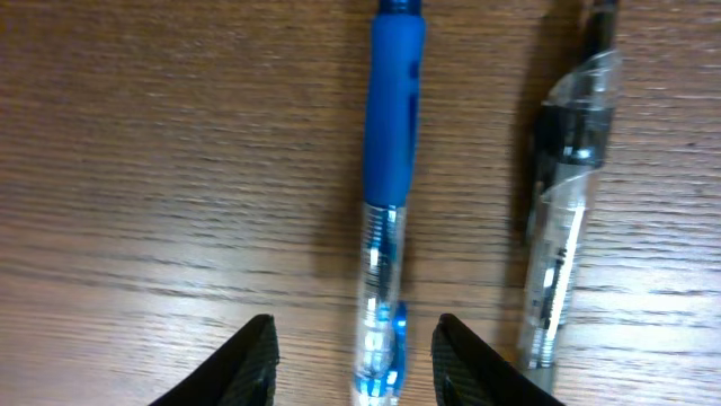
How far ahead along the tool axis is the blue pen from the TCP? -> around 1.0 centimetres
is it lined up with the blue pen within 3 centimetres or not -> nope
